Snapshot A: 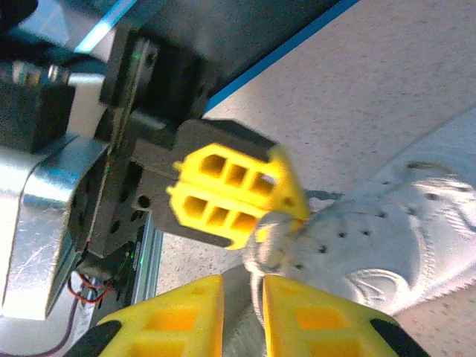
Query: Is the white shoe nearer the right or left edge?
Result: right
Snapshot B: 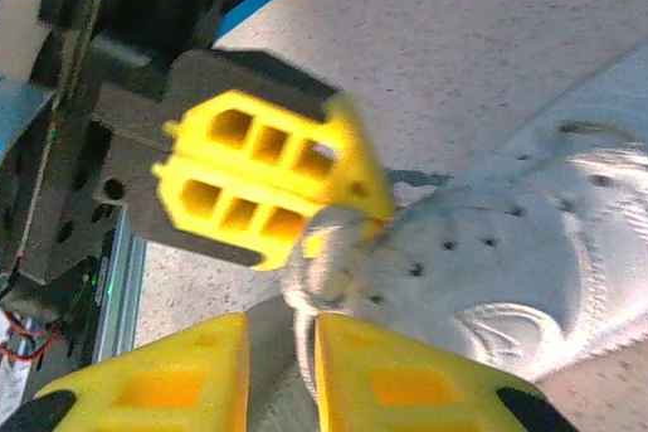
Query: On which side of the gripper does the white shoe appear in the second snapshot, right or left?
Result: right
